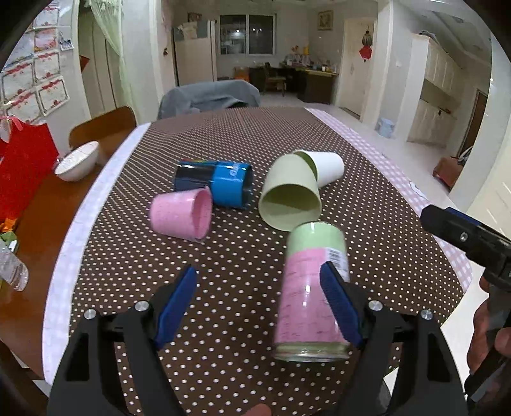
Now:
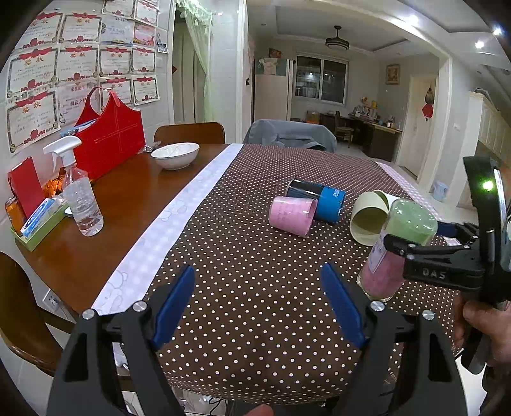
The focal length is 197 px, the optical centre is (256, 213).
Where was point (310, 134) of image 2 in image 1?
[227, 92]
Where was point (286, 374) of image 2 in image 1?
out of view
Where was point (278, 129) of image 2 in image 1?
[191, 95]
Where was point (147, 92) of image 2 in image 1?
[55, 97]
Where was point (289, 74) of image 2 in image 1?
[211, 34]
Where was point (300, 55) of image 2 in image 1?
[222, 14]
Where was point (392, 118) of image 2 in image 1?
[327, 62]
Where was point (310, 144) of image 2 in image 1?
[229, 103]
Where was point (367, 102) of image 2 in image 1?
[298, 49]
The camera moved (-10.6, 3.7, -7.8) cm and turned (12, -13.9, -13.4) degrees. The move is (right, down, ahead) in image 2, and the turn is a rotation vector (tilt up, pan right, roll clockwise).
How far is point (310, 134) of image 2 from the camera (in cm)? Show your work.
Match in image 1: (227, 92)
Lens distortion: too large to triangulate
Estimated depth ≈ 100.6 cm
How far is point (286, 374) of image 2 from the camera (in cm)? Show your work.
Match in image 1: out of view, so can't triangulate
Estimated depth ≈ 15.0 cm
